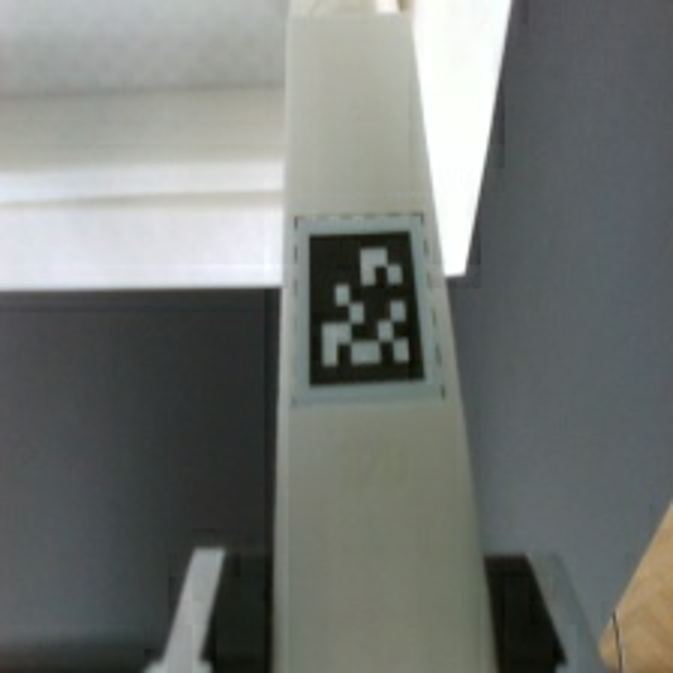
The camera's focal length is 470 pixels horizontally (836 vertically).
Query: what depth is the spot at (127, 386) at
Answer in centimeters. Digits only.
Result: 23.7
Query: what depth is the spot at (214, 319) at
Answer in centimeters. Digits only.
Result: 22.0
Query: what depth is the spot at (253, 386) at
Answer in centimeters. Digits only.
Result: 24.1
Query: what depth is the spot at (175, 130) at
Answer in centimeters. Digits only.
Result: 16.0
